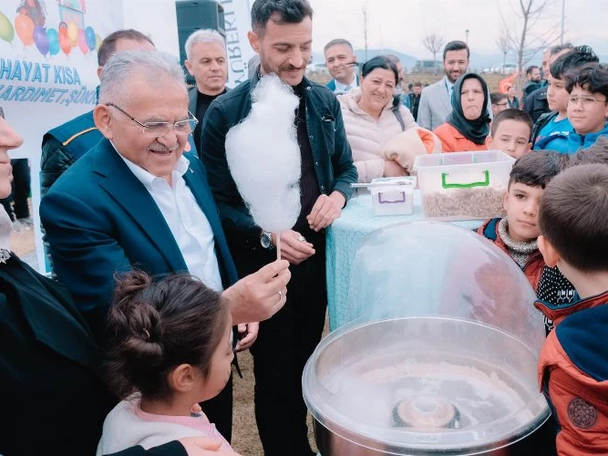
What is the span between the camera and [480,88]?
3327 mm

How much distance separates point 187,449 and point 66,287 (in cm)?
56

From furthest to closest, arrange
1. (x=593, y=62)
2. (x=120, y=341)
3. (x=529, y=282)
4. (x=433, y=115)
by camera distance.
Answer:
(x=433, y=115)
(x=593, y=62)
(x=529, y=282)
(x=120, y=341)

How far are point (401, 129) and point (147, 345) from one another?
7.92ft

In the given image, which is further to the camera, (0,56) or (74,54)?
(74,54)

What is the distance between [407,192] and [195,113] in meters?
2.45

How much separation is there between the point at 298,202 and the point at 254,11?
971 mm

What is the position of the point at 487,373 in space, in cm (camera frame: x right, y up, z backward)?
(46, -36, -124)

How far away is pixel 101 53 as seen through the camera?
8.17 ft

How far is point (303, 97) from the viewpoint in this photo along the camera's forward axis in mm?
2251

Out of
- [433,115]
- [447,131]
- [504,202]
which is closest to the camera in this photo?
[504,202]

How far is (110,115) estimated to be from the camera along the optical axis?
1.43 metres

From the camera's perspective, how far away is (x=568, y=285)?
147 centimetres

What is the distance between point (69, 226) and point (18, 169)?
17.4ft

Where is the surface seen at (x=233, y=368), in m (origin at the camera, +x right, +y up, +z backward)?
(-0.45, -0.91, -3.24)

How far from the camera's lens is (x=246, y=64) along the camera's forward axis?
668 centimetres

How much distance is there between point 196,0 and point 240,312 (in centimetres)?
858

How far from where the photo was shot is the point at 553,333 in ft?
3.38

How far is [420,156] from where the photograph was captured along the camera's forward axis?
2.32 meters

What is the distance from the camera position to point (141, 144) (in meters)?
1.42

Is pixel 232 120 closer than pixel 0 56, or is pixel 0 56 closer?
pixel 232 120

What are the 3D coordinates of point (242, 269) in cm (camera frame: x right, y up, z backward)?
(-28, -19, -227)

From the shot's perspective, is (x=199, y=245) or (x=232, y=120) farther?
(x=232, y=120)
